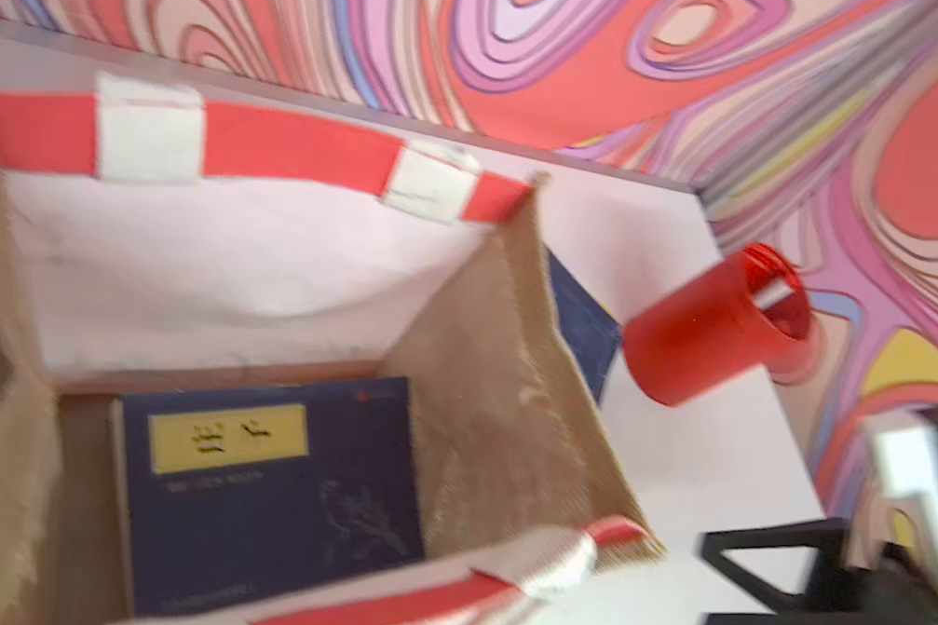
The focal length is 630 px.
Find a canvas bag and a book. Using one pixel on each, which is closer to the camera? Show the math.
Canvas bag: pixel (181, 251), depth ~ 29.2 cm
Book: pixel (267, 480), depth ~ 38.7 cm
Comparison: 29.2 < 38.7
Closer: canvas bag
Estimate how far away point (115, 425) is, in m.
0.353
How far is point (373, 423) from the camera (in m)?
0.432
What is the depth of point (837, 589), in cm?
35.3
